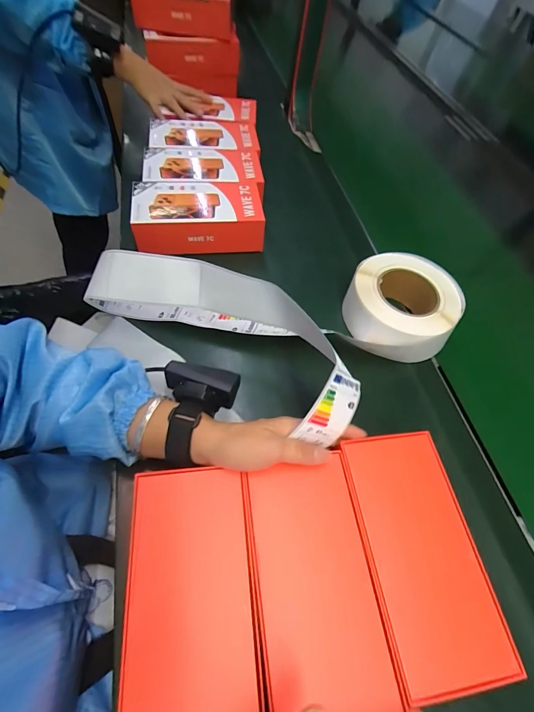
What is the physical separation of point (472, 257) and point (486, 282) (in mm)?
131

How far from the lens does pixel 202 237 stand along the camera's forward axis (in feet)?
1.58

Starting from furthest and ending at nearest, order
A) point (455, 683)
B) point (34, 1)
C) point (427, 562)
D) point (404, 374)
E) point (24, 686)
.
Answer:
point (34, 1), point (404, 374), point (427, 562), point (455, 683), point (24, 686)

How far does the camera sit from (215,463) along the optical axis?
0.29m

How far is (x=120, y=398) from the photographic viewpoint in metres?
0.30

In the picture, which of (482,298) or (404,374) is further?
(482,298)

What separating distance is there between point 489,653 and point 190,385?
307 mm

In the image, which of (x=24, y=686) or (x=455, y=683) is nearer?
(x=24, y=686)

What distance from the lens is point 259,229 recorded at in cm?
48.4

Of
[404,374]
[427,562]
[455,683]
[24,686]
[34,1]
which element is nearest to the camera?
[24,686]

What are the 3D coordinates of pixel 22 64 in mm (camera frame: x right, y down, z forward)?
(-453, -539, 626)

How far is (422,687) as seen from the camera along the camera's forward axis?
0.761ft

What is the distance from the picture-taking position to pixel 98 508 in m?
0.42

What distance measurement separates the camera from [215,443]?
11.35 inches

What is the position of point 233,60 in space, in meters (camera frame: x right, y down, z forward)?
(-0.070, -0.616, 0.704)

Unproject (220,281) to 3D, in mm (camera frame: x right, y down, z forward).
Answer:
(-48, -76, 348)

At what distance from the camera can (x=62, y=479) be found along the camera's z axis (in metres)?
0.40

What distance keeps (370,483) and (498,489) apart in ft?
0.57

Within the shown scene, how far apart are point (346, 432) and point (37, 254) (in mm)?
1718

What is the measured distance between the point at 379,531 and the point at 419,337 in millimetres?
219

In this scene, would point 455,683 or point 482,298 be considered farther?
point 482,298

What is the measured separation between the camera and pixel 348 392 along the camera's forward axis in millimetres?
297

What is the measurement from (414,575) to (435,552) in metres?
0.03
